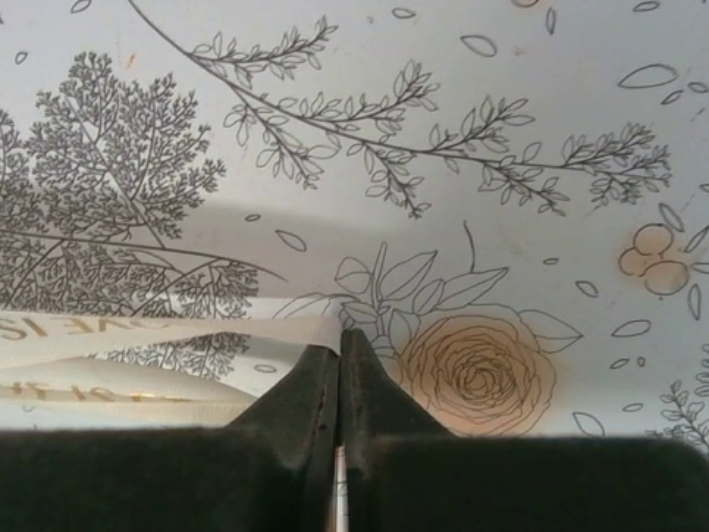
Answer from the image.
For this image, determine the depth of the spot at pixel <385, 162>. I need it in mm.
136 millimeters
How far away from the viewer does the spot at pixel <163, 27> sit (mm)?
134 millimeters
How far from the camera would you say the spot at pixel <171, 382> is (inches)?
6.4 inches
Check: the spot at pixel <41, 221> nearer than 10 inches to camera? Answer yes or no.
yes
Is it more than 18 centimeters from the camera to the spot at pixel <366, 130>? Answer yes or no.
no
